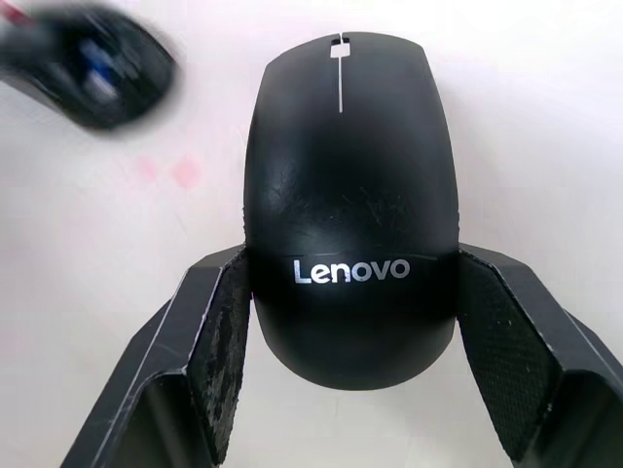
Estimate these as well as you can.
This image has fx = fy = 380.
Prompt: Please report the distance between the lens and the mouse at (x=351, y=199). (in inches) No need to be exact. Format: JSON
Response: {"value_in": 3}

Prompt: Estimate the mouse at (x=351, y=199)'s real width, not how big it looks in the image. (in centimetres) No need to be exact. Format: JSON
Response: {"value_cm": 5}

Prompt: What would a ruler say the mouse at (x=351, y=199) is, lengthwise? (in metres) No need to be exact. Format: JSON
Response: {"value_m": 0.10}

